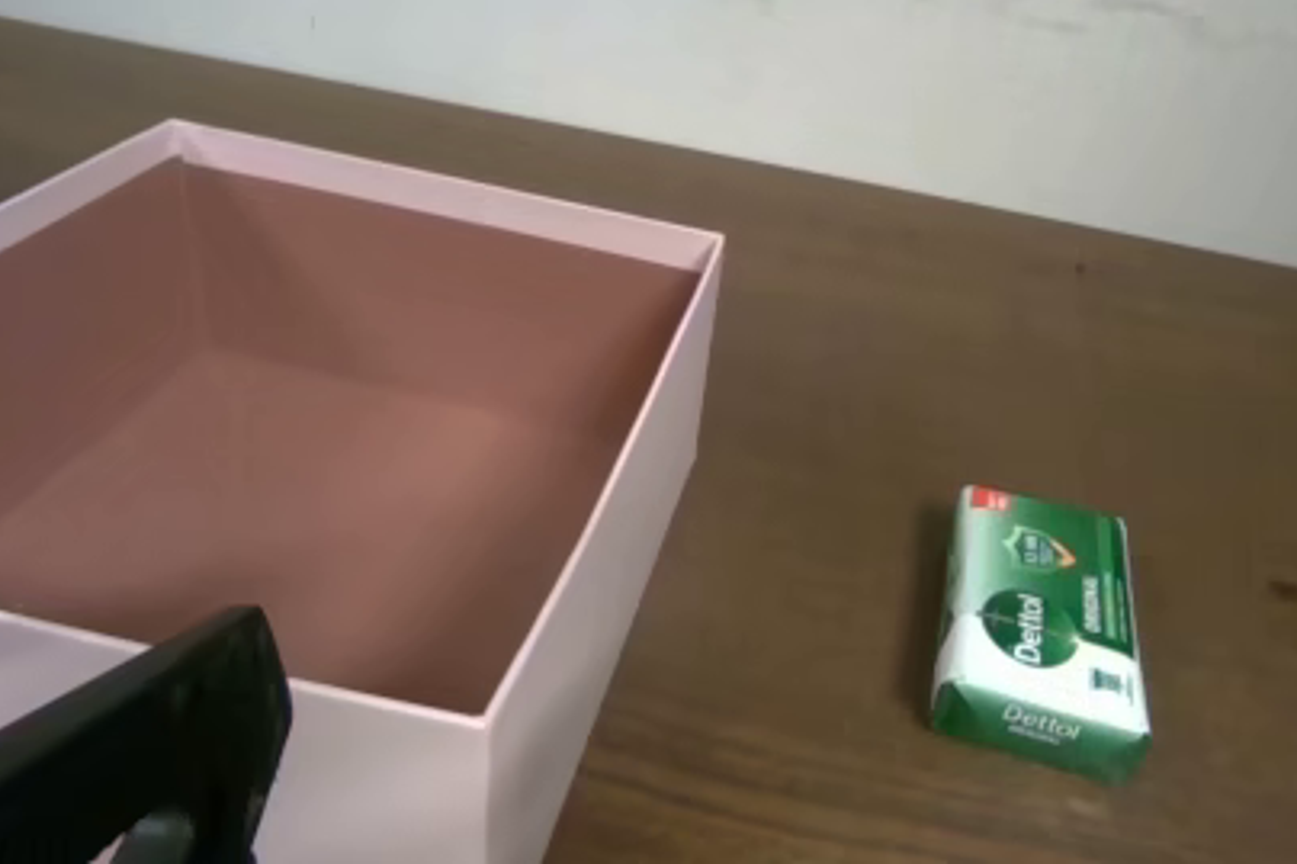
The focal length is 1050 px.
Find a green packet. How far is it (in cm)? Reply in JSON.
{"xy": [1038, 669], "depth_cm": 28.6}
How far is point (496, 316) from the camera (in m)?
0.361
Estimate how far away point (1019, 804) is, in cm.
27.9
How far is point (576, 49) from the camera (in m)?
0.613
